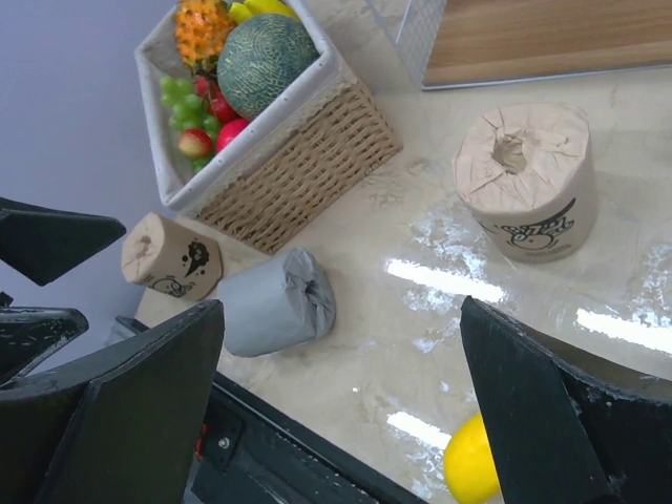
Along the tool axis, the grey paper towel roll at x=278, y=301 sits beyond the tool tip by 163 millimeters.
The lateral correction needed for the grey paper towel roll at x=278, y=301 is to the left.
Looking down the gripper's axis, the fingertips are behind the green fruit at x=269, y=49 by 346 millimeters.
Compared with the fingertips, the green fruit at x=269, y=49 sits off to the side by 75 millimeters to the left.
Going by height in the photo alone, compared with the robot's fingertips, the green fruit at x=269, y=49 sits higher.
